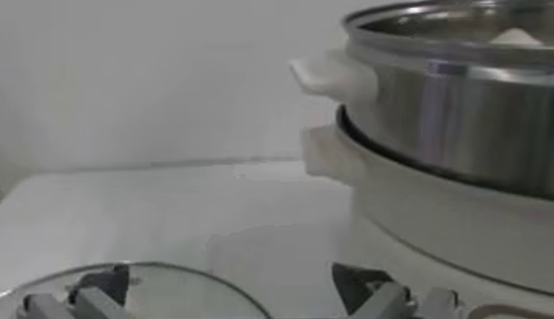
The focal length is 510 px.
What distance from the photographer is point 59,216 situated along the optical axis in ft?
1.850

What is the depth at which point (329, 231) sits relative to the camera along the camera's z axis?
0.530 metres

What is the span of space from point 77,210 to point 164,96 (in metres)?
0.190

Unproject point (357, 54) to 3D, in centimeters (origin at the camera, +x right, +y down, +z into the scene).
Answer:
(5.0, -6.7, 33.4)

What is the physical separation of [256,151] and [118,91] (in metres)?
0.206

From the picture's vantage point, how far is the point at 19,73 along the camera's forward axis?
24.85 inches

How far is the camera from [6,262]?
0.475 metres

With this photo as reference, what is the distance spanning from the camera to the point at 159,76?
0.654m

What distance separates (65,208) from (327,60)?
0.389 metres

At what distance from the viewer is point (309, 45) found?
66.0cm

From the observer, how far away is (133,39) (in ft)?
2.075

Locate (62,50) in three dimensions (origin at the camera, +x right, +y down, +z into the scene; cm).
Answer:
(-28.0, -14.3, 62.7)

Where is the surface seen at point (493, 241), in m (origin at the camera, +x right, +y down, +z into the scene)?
(0.114, 0.044, 0.289)

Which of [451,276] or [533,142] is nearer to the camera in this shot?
[533,142]

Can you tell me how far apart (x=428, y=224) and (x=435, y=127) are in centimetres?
6.1

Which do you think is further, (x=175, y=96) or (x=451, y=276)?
(x=175, y=96)

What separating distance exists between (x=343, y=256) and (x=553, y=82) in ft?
0.920

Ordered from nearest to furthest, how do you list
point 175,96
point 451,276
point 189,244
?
1. point 451,276
2. point 189,244
3. point 175,96

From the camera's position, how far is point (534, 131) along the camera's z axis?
256 mm

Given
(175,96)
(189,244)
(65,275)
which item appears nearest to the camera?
(65,275)

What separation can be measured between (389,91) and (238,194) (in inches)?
13.17

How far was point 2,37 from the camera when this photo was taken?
24.12 inches

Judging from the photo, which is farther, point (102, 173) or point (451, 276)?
point (102, 173)
